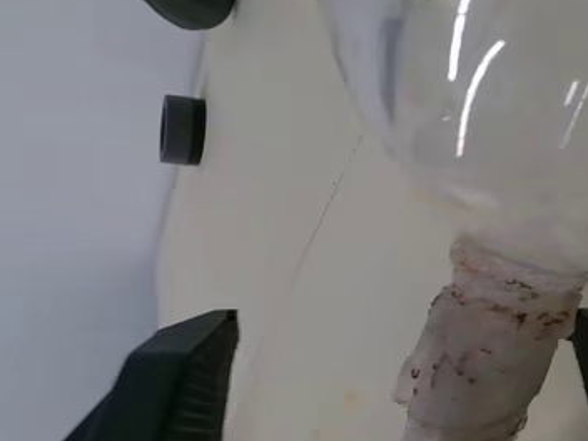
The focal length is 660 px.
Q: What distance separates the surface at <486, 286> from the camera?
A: ~8.6 cm
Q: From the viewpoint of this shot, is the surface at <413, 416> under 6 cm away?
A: no
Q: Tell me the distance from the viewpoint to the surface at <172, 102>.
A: ~57.9 cm
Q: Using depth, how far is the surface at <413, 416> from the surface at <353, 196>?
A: ~16.2 cm
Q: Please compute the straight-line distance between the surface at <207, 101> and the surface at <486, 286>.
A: ~52.0 cm
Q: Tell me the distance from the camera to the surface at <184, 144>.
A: ~58.4 cm
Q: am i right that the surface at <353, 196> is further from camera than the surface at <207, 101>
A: no
